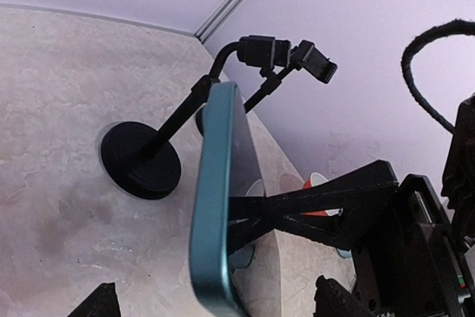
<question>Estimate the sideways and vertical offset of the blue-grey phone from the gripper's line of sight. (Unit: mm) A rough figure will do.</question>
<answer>right by 0 mm, up by 40 mm</answer>
